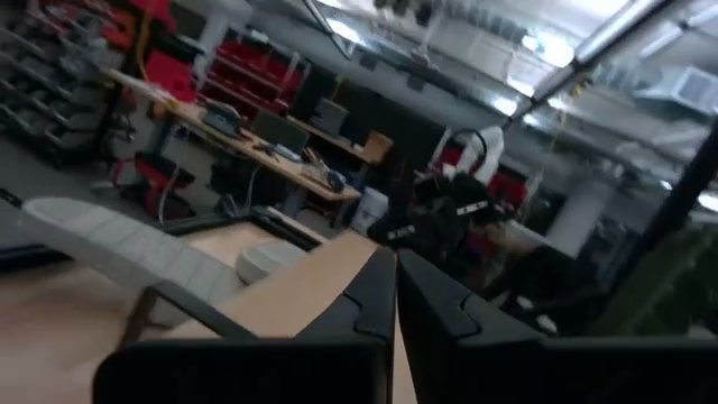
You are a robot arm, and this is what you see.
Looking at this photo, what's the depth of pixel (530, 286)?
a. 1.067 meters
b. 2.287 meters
b.
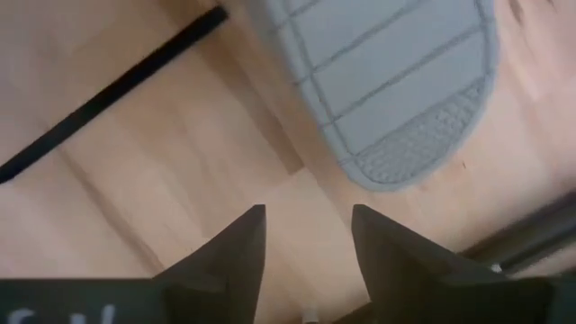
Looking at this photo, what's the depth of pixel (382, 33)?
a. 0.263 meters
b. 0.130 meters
b.
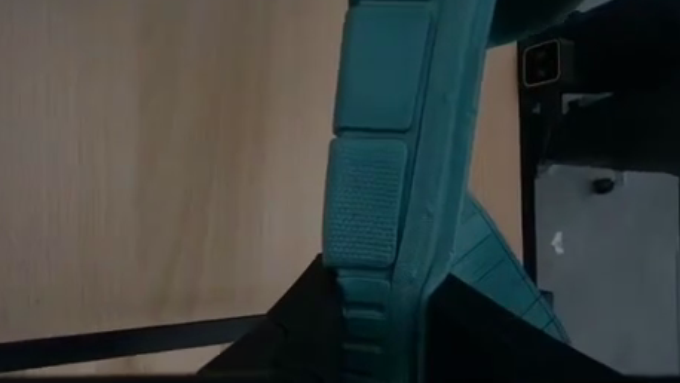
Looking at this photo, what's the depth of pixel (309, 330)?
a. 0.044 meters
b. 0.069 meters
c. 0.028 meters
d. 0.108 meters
b.
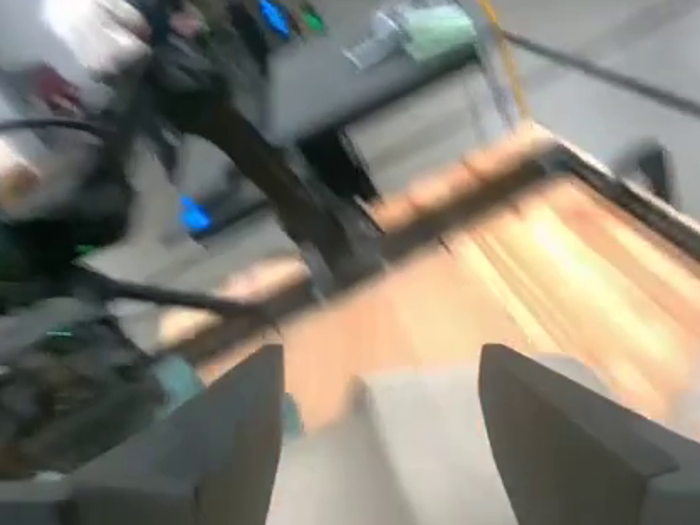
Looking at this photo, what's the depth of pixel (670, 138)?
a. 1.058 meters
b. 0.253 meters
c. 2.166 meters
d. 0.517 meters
c.
